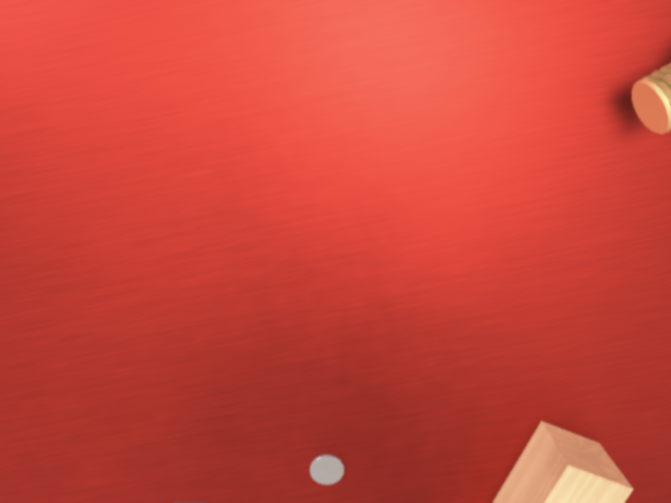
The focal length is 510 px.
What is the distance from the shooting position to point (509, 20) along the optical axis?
8.84 inches

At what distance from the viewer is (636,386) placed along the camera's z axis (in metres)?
0.273

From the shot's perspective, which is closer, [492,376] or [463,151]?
[463,151]

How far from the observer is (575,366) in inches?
10.66

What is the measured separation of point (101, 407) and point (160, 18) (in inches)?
7.88

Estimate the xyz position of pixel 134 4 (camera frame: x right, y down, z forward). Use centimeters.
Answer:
(-8.7, -10.7, 22.8)

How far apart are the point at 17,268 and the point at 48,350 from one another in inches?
1.77

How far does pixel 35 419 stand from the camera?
0.287 meters

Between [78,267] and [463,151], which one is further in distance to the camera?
[78,267]

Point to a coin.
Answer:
[326, 468]

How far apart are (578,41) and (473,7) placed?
5.1 cm

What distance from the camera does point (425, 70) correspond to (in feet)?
0.760

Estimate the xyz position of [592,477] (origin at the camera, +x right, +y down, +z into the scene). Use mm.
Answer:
(128, 112, 245)

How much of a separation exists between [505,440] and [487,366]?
49 millimetres

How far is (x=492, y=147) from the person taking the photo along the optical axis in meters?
0.240

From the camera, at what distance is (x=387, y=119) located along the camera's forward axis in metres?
0.238

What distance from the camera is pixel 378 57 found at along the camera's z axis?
0.231m
